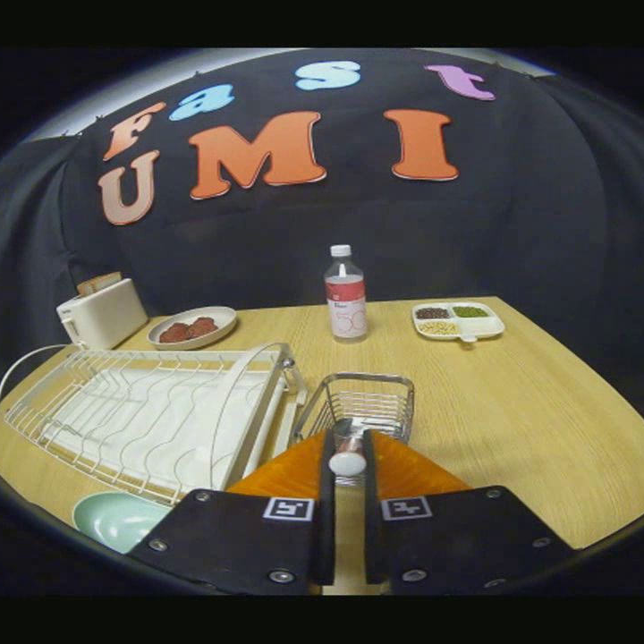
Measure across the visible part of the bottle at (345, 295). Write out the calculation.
Physical size ≈ 16.5 cm
Endpoints: (341, 244), (349, 341)
Apparent size = √((349 − 341)² + (341 − 244)²) = 97 px
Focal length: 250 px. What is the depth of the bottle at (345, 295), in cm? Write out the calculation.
Depth = focal length × physical size / apparent size = 250 × 16.5 / 97 = 42.5 cm
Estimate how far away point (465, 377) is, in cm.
31.2
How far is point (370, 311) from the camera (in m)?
0.540
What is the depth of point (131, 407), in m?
0.278
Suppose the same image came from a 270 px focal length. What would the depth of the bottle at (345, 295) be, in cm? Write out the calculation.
Depth = focal length × physical size / apparent size = 270 × 16.5 / 97 = 45.9 cm
